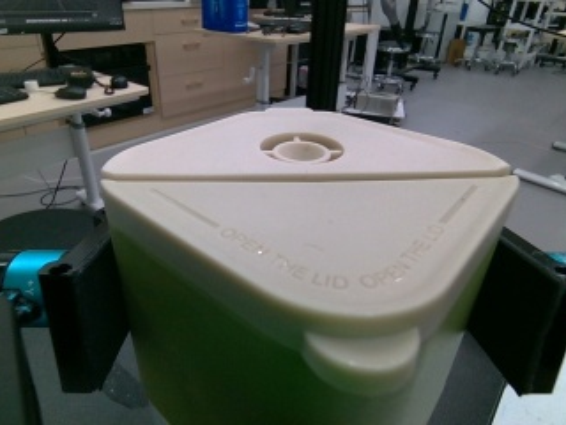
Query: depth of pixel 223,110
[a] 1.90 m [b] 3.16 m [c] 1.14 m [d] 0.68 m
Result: [b]
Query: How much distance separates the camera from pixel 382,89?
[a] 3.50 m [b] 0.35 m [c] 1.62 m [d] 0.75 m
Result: [a]
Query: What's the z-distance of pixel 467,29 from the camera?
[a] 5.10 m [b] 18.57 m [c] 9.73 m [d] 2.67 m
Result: [a]
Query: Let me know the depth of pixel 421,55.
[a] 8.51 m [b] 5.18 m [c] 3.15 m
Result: [b]
